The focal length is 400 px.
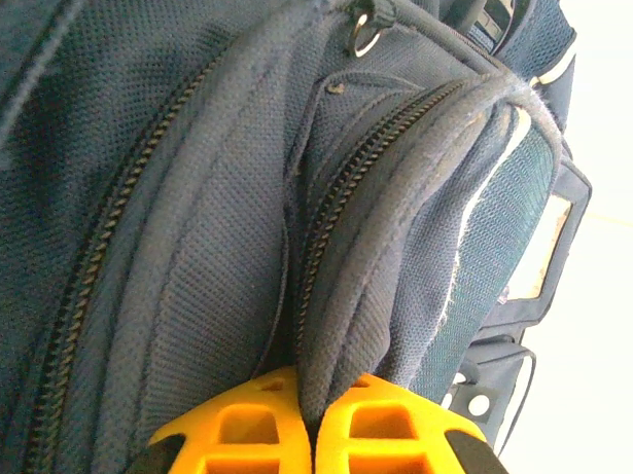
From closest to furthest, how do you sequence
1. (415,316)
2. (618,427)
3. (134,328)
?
(134,328) → (415,316) → (618,427)

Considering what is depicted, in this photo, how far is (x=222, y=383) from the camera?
79mm

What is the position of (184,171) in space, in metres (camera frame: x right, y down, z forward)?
(-0.022, -0.011, 0.066)

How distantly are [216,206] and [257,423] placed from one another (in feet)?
0.129

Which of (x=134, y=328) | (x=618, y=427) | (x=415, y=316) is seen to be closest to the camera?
(x=134, y=328)

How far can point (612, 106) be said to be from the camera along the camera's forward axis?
22.26 inches

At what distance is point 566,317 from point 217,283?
31.62 inches

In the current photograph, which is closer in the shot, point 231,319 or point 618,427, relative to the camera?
point 231,319

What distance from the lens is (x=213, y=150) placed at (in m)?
0.068

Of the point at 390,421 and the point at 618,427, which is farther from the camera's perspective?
the point at 618,427

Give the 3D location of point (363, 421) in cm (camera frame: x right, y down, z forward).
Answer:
(0.8, 3.3, 7.2)

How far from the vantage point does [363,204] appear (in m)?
0.074

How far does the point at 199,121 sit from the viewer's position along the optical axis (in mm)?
67

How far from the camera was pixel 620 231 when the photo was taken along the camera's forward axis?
726 mm

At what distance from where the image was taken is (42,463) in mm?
65

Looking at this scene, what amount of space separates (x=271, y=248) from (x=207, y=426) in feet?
0.111

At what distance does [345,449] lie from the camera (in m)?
0.058

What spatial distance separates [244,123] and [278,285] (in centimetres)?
3.3

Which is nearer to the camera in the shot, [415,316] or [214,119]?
[214,119]

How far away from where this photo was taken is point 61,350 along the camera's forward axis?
0.216 ft

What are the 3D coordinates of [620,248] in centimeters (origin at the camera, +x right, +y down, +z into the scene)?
(53.6, 2.0, 71.6)

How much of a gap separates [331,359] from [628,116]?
2.256ft
